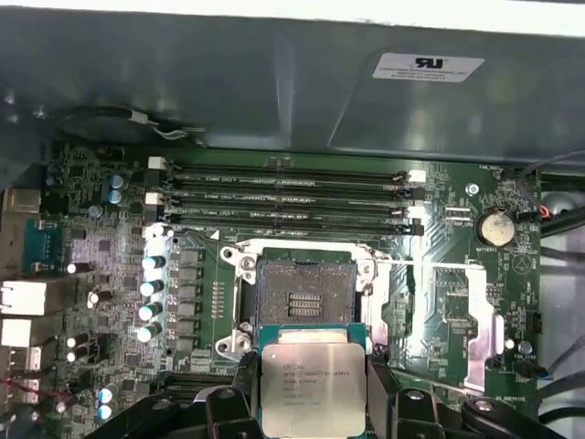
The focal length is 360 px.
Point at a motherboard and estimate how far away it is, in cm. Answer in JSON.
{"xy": [194, 247], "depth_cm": 21.8}
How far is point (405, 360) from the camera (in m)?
0.217
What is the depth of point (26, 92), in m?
0.147
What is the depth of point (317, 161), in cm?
21.9
